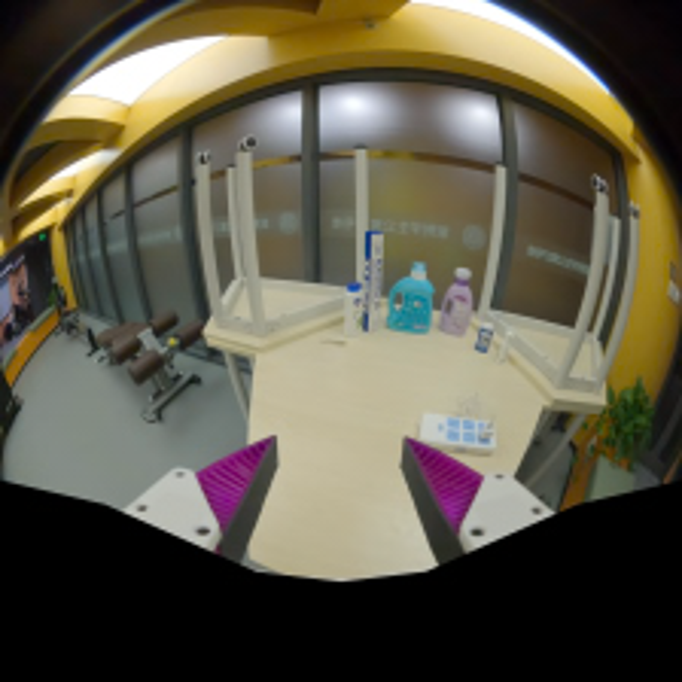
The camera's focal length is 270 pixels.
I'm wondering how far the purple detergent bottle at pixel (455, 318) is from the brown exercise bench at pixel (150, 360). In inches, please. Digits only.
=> 61.4
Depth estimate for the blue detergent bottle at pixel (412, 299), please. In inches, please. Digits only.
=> 39.5
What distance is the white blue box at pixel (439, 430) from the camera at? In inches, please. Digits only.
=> 23.2
